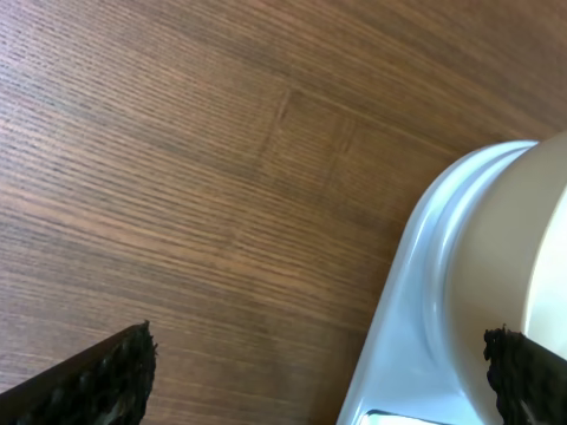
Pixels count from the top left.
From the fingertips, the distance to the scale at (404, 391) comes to 11.3 centimetres.
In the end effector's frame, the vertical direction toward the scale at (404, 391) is down.
